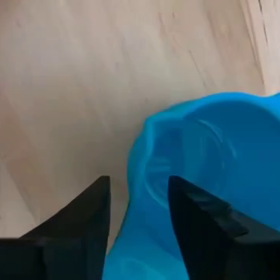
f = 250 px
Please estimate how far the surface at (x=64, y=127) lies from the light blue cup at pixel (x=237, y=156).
~3.2 inches.
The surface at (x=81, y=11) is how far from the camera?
~4.5 inches.
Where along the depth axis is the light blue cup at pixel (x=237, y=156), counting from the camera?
~4.6 inches.
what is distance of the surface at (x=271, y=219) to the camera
~4.3 inches.
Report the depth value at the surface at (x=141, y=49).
~4.8 inches.
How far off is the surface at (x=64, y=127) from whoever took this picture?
~4.7 inches.
